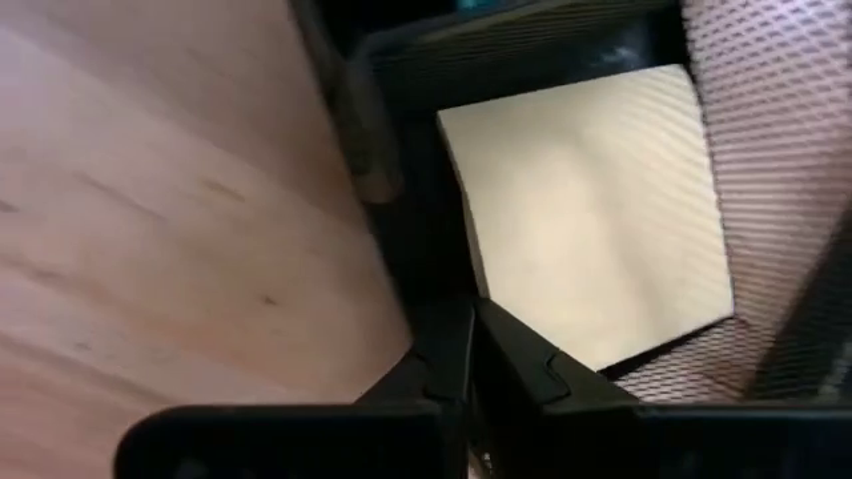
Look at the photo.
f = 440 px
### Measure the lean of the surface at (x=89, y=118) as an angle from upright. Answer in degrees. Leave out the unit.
90

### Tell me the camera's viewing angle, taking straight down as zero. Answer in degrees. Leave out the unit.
17

